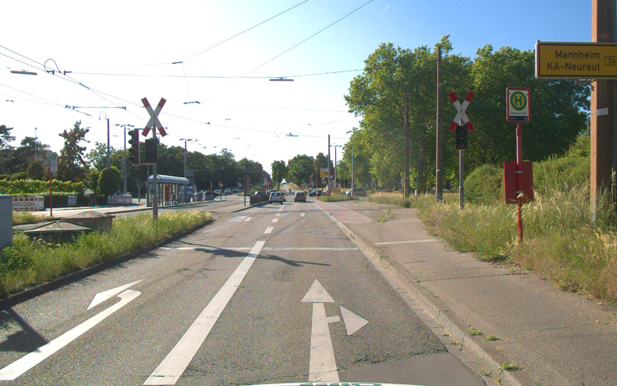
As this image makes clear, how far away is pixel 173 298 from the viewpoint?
23.9 ft

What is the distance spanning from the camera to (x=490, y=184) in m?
26.3

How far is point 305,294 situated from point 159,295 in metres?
2.10

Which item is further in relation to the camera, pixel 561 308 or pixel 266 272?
pixel 266 272

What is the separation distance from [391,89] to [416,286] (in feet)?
153

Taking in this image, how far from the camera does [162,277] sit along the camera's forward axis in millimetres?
8985

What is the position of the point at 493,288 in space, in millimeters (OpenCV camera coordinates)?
(2478, 1292, 7133)

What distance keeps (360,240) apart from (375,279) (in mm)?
6718

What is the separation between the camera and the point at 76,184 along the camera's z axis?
2312 inches

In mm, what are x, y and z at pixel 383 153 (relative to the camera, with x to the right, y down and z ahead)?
(8136, -4013, 60109)

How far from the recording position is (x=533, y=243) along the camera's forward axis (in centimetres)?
857

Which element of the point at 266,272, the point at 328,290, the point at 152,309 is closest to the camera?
the point at 152,309

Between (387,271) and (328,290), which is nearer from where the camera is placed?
(328,290)

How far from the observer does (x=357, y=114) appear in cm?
5794

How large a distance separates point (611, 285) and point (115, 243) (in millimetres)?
9673

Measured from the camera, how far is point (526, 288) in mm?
7077

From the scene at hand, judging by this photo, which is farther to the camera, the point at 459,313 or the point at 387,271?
the point at 387,271

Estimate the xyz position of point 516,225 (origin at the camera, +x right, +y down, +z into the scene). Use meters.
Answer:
(3.90, 0.66, 9.98)

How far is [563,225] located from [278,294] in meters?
4.76

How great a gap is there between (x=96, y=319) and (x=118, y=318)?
0.25 metres

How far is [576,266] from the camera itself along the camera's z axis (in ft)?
22.6

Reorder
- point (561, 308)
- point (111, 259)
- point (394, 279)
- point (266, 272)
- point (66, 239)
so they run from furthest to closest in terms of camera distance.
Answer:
point (66, 239) → point (111, 259) → point (266, 272) → point (394, 279) → point (561, 308)

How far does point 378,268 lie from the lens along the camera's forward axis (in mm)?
10348
